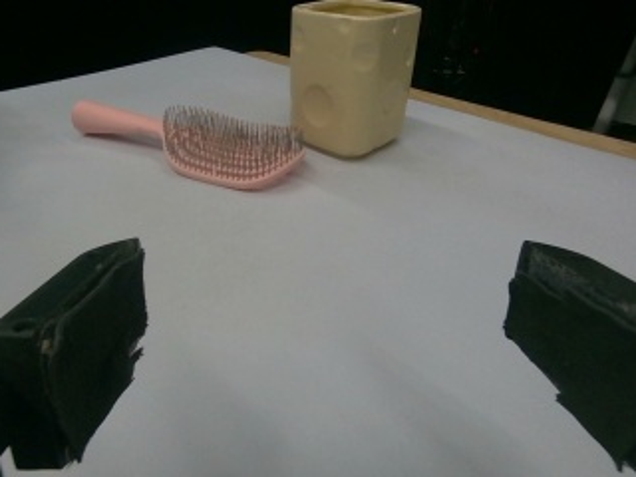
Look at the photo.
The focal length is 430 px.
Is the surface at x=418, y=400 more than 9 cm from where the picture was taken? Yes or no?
Yes

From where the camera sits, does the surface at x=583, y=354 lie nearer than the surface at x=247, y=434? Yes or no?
Yes

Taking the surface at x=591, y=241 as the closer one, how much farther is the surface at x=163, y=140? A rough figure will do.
6 cm

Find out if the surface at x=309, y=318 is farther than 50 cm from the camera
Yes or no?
No

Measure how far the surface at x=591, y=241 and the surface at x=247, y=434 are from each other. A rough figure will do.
24 cm

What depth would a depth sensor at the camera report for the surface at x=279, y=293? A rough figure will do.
23 cm

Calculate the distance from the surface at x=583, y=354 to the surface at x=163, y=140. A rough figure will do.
34 cm

